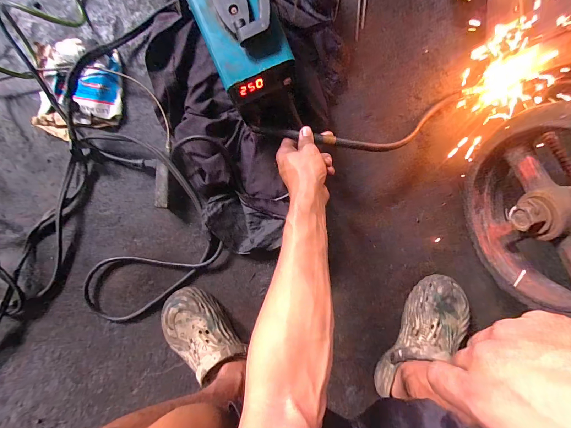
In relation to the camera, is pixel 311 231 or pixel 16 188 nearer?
pixel 311 231

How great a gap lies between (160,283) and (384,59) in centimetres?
60.8

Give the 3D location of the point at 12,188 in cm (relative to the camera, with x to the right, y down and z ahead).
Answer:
(-55.0, -5.1, 54.0)

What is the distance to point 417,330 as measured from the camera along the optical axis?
482 millimetres

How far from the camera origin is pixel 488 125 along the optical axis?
0.446 m

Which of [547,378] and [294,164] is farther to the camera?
[294,164]

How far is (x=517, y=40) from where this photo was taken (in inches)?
16.40

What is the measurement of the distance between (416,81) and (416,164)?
15.5 centimetres

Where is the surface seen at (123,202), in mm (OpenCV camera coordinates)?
(-320, -23, 527)

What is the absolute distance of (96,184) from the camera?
1.713 feet

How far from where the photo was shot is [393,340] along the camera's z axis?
0.525 metres

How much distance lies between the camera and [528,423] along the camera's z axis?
128 millimetres

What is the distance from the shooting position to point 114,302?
1.791 ft

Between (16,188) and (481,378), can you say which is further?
(16,188)

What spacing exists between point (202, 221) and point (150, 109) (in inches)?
9.18

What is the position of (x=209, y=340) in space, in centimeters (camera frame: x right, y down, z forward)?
(-13.4, 22.4, 47.2)

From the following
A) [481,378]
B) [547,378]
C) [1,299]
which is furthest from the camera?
[1,299]

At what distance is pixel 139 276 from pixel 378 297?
48.3 cm

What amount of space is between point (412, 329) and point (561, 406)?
1.320 feet

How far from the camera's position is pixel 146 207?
525 millimetres

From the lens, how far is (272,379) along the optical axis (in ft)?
0.802

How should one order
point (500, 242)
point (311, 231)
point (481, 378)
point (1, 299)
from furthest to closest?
point (1, 299), point (500, 242), point (311, 231), point (481, 378)

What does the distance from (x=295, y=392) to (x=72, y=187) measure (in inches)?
21.25
